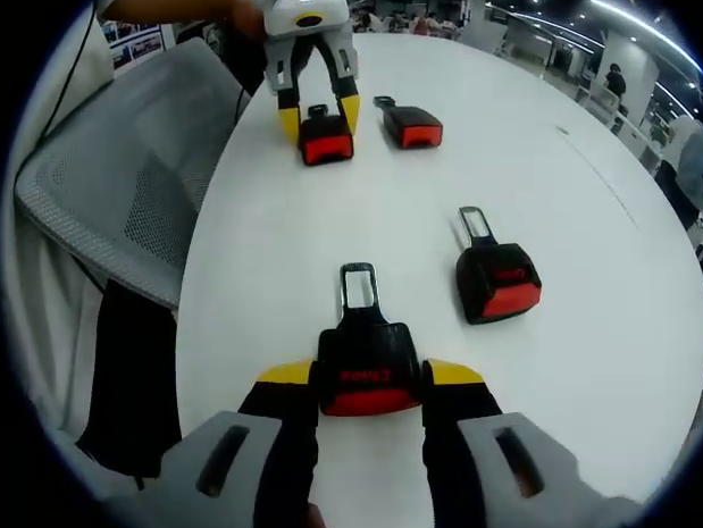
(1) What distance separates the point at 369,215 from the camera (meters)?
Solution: The point at 369,215 sits about 0.194 meters away.
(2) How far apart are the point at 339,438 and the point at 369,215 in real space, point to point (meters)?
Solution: Looks like 0.163 meters.
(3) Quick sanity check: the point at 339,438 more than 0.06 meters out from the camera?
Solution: Yes
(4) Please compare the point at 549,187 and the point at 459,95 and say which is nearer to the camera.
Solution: Going with the point at 549,187.
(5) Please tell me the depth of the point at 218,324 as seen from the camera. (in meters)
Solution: The depth is 0.147 meters.
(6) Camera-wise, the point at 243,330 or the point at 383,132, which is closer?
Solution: Going with the point at 243,330.
